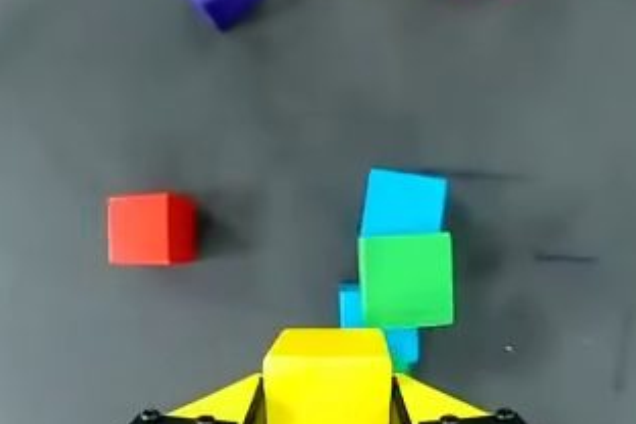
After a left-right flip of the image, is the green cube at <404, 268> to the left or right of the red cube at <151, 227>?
Left.
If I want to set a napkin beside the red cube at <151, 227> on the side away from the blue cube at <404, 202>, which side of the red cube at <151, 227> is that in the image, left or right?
Left.
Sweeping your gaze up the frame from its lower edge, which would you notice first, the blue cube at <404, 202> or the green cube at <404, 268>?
The green cube.
